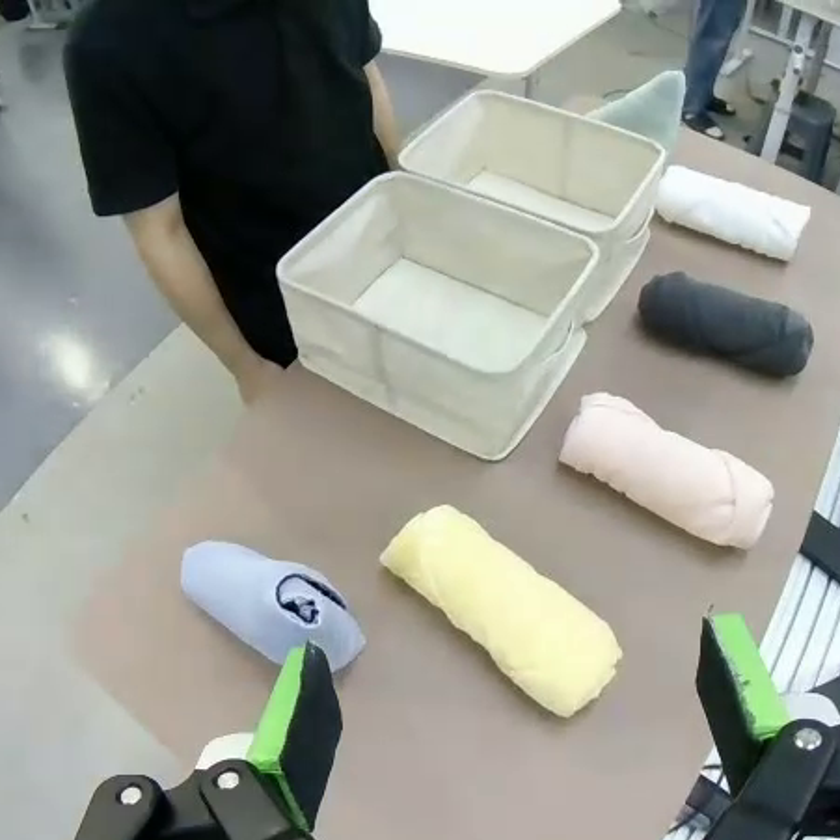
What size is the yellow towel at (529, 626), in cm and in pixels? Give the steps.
True span: about 21.9 cm
Edges: (407, 522), (601, 688)
Span in pixels = sqrt((601 - 407)^2 + (688 - 522)^2) = 255 px
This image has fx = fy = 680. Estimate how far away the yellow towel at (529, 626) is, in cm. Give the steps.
Distance = focal length * true span / span in pixels = 680 * 21.9 / 255 = 58.4 cm
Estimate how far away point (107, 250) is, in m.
2.229
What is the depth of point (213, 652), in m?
0.601
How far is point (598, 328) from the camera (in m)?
0.791
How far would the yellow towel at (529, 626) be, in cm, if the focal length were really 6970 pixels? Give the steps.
Distance = focal length * true span / span in pixels = 6970 * 21.9 / 255 = 598.6 cm
